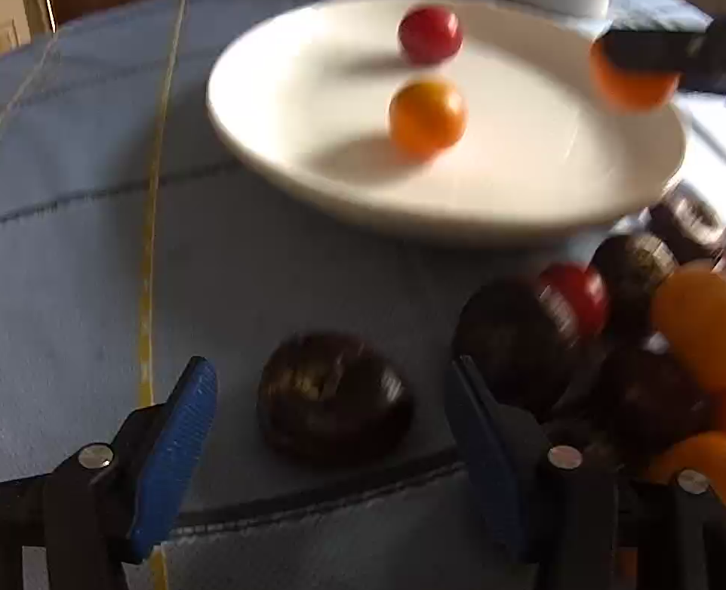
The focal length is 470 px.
From the viewpoint of this photo, the point at 298,214 is 7.9 in away.
Of the pair the tabletop at 35,283 and the dark round fruit at 334,398, the one farther out is the tabletop.
From where the picture was taken, the point at 569,181 is about 7.9 in away.
In this photo, of the point at 219,177 and the point at 690,481, the more distant one is the point at 219,177.
In the depth comparison of the point at 197,193 and the point at 126,319, the closer one is the point at 126,319.
Relative to the camera, the point at 404,439 sits at a depth of 5.5 in.
In the real scene, the point at 197,193 and the point at 126,319 are separated by 2.9 in, point to point.
